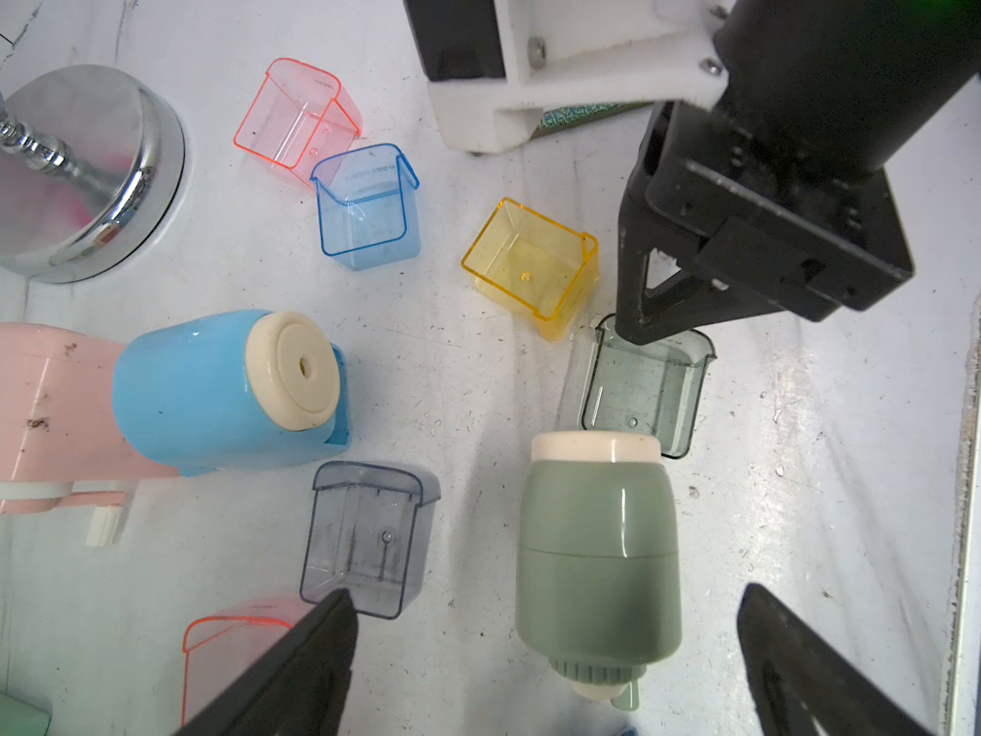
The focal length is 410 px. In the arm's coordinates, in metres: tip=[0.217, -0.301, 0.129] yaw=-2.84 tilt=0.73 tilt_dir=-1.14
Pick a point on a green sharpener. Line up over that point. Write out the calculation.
Green sharpener: at (599, 554)
Where the gripper would land: (543, 572)
Offset right in the image ≈ 0.018 m
Offset up in the image ≈ 0.006 m
Image right, in the arm's axes = (cos(yaw), sin(yaw)) = (cos(-2.84), sin(-2.84)) = (-0.955, -0.297)
Image up, in the arm's axes = (-sin(yaw), cos(yaw)) = (0.297, -0.955)
Move = offset right · image right + offset up · image up = 0.018 · (-0.955, -0.297) + 0.006 · (0.297, -0.955) = (-0.015, -0.011) m
New position = tip + move = (0.217, -0.301) + (-0.015, -0.011) = (0.202, -0.312) m
Length of the move = √((-0.015)² + (-0.011)²) = 0.019 m
Already lined up (within 0.02 m)? 0.019 < 0.02, so yes
